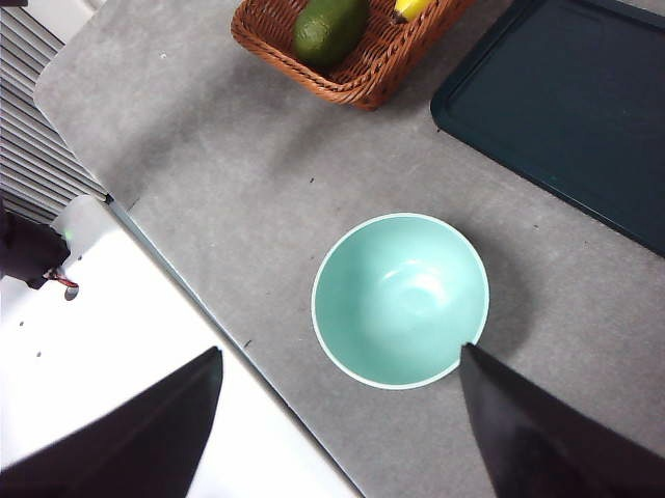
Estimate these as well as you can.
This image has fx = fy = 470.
In camera coordinates, the teal bowl at (399, 302) has a depth of 36.3cm.
The spot at (513, 285) lies at roughly 34.0cm from the camera.
Along the camera's viewing axis, the spot at (73, 423) is 43.3cm out.
Checking the spot at (331, 21) against the spot at (370, 335), the farther from the camera turns out to be the spot at (331, 21).
Seen from the camera, the spot at (269, 232) lies at a depth of 43.2cm.
The spot at (141, 293) appears at a camera distance of 45.9cm.
The Euclidean distance from the teal bowl at (399, 302) to the spot at (238, 222) measures 18.1cm.
In camera coordinates, the spot at (238, 222) has a depth of 44.9cm.
